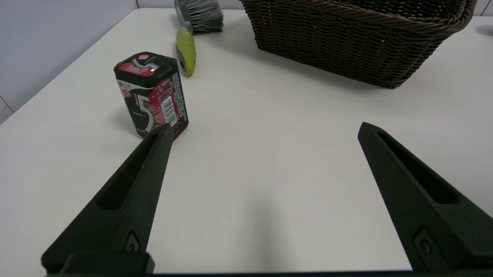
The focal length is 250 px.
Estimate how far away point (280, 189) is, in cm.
21.8
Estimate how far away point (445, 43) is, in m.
0.471
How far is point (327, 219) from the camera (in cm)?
19.6
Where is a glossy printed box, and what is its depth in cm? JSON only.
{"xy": [152, 94], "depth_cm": 20.7}
